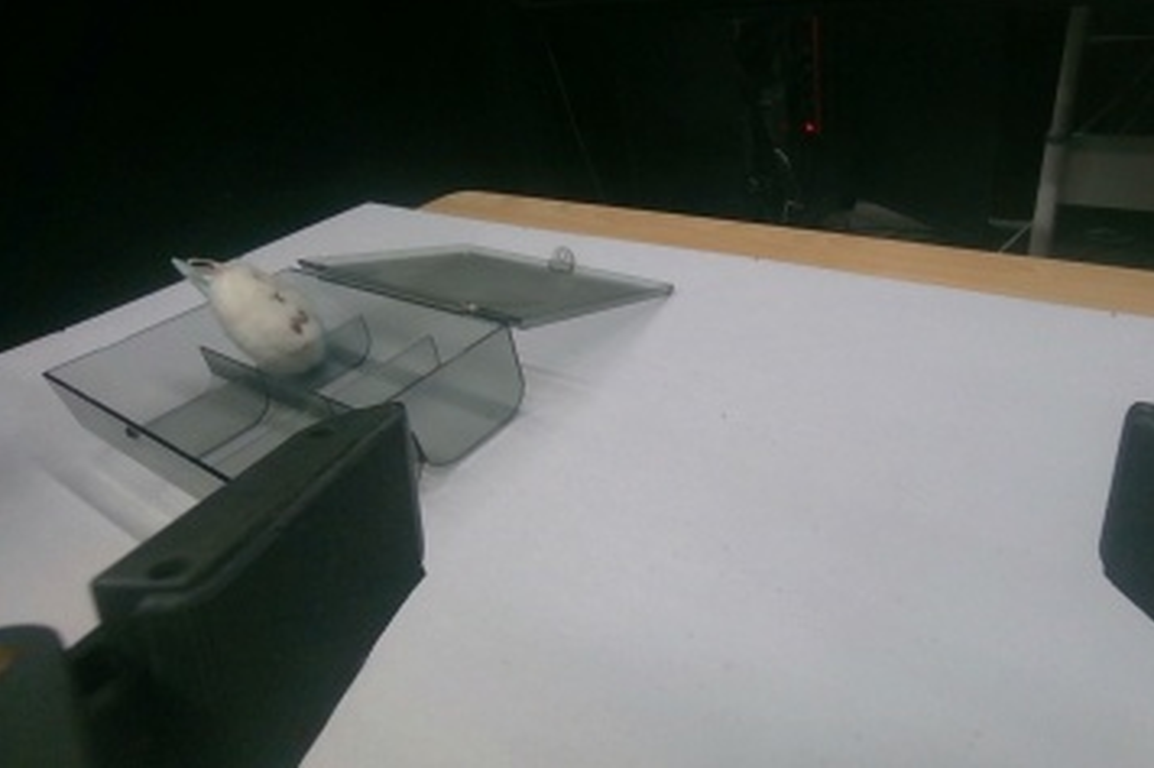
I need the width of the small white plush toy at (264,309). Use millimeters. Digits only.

37

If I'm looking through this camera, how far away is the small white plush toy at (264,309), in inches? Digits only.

14

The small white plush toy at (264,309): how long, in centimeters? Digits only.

8

